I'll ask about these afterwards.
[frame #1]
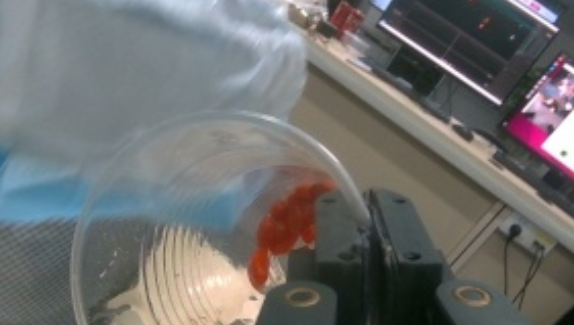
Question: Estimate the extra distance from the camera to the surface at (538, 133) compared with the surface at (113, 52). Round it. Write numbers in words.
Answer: One hundred forty centimetres

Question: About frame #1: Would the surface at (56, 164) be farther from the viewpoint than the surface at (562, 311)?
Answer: No

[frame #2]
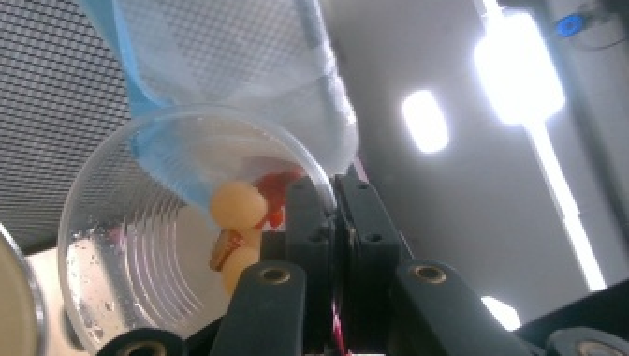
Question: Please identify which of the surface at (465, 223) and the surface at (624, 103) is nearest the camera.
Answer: The surface at (624, 103)

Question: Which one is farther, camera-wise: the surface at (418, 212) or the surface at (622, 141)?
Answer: The surface at (418, 212)

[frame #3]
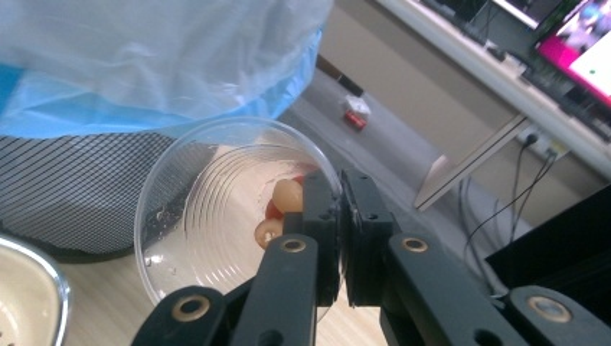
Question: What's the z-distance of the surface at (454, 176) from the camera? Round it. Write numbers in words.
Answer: One hundred forty centimetres

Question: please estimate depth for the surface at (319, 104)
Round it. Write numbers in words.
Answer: One hundred eighty centimetres

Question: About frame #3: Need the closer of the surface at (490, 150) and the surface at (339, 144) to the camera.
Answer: The surface at (490, 150)

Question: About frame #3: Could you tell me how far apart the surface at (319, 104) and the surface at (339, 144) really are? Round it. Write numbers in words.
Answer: Thirty-one centimetres

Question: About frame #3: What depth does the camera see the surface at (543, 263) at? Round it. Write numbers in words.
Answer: One hundred eleven centimetres

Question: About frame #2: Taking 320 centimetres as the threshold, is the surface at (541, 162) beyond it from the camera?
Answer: No

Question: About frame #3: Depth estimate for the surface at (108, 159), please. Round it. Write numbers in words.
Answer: Twenty centimetres

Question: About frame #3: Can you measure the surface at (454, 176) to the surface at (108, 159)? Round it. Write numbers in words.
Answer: One hundred forty-four centimetres

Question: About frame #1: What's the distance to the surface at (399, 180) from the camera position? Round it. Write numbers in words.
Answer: One hundred forty-four centimetres

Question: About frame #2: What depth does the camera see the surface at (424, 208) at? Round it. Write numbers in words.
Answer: Three hundred five centimetres

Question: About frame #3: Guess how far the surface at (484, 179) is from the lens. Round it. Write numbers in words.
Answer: One hundred thirty-four centimetres

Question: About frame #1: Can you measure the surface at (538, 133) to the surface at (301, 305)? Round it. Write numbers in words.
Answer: One hundred seventy-four centimetres

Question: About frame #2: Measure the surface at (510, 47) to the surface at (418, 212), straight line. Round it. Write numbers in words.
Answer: One hundred twenty-five centimetres

